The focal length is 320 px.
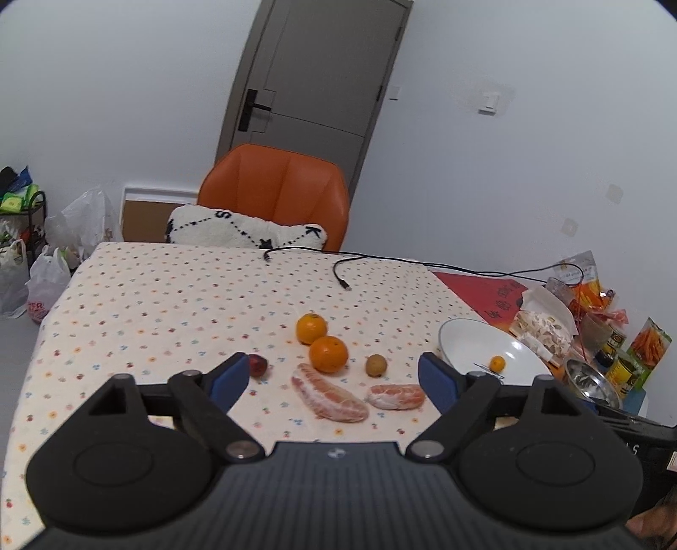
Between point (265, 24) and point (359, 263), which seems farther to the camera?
point (265, 24)

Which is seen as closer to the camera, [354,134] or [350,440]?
[350,440]

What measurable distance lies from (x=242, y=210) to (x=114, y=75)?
116.8 centimetres

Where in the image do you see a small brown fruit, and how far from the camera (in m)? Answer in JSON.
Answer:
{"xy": [376, 364], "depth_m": 0.358}

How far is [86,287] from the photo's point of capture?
1.081ft

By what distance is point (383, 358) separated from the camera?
36.5cm

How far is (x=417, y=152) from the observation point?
57.79 inches

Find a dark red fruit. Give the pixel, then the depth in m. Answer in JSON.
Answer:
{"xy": [257, 364], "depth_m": 0.301}

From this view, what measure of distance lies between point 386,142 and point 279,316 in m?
1.58

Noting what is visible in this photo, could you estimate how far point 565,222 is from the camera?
0.83m

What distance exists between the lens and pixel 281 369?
333 mm

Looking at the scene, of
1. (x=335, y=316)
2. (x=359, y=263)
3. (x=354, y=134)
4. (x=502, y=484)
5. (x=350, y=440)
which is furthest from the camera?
(x=354, y=134)

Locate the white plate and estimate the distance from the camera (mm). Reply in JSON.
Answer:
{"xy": [470, 338], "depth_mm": 467}

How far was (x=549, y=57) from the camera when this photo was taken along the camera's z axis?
0.76m

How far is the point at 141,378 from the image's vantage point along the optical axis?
25.4cm

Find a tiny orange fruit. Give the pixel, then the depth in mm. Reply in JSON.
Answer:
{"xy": [497, 362], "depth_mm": 415}

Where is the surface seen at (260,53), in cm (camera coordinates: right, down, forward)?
(-40.2, -121.3, 130.8)

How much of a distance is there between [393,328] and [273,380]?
0.735 feet

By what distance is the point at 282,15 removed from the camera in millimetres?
1222

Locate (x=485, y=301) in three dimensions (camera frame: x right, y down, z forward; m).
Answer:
(0.358, 0.046, 0.700)

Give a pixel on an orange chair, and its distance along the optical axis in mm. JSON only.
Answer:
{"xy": [275, 195], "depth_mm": 995}

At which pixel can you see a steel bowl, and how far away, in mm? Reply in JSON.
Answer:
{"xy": [593, 383], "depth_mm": 422}

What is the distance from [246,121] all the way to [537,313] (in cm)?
159.9
